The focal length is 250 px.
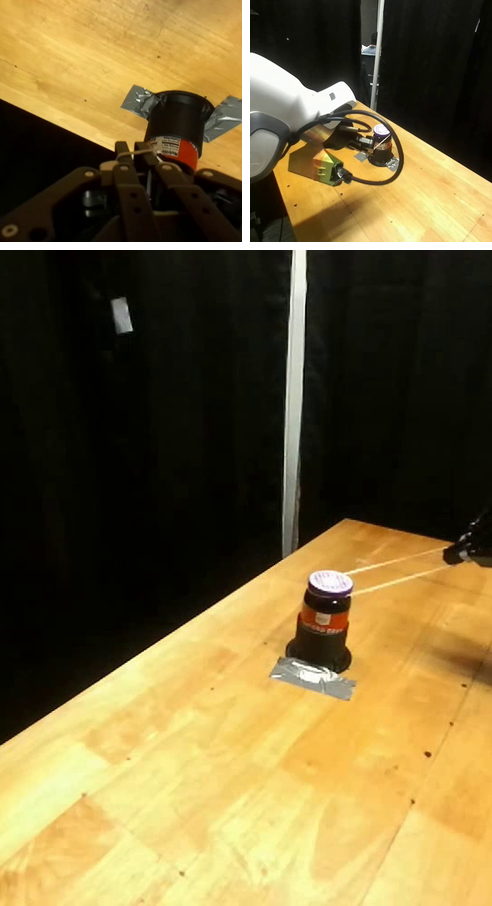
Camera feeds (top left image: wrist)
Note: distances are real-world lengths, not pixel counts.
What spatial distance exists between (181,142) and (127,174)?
221 millimetres

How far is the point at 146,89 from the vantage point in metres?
0.380

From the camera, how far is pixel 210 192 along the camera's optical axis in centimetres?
12.1

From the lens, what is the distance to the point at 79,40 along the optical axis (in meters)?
0.326

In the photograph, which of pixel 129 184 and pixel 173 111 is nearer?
pixel 129 184

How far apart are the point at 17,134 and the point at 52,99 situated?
12.96 inches

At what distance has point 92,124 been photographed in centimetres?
51.5

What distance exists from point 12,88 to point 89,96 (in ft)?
0.550

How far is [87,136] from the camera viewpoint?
1.859ft

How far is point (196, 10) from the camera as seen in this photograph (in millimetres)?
262

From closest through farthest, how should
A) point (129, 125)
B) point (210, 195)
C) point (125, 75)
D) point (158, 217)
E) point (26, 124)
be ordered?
point (158, 217)
point (210, 195)
point (125, 75)
point (129, 125)
point (26, 124)

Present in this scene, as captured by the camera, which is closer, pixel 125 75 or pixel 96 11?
pixel 96 11

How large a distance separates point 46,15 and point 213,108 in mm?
267

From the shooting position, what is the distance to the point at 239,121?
1.300 feet

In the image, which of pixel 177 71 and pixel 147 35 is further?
pixel 177 71

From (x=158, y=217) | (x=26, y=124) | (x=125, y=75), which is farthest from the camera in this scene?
(x=26, y=124)

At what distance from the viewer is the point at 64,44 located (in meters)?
0.336

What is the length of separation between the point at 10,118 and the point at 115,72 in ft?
1.664

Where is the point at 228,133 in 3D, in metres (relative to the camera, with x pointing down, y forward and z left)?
(0.021, 0.432, -0.172)

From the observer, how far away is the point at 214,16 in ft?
0.865

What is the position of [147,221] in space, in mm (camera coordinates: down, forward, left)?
(33, 83, -8)

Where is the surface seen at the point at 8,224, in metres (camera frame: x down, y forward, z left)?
(0.036, 0.082, 0.039)

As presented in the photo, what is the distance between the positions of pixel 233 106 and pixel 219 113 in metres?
0.023
